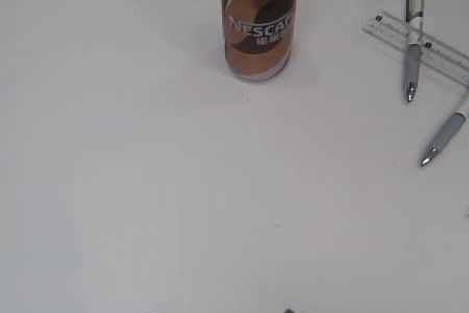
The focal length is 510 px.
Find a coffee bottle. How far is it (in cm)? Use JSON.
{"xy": [259, 31], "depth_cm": 39.6}
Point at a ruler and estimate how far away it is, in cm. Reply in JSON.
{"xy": [458, 57], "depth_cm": 45.2}
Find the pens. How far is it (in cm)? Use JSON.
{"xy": [466, 105], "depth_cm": 42.4}
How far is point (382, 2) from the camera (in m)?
0.48
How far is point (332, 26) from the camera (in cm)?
47.4
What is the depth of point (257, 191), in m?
0.41
